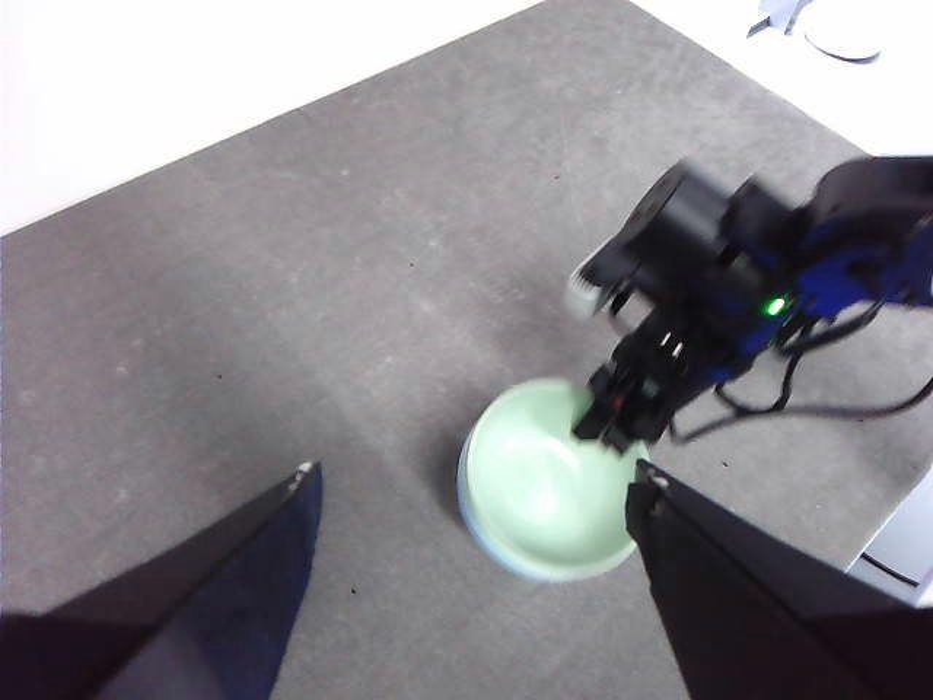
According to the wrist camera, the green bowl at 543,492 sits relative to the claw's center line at 20.9 cm down.
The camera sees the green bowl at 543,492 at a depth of 50.9 cm.
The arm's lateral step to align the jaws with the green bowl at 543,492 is 5.1 cm right.
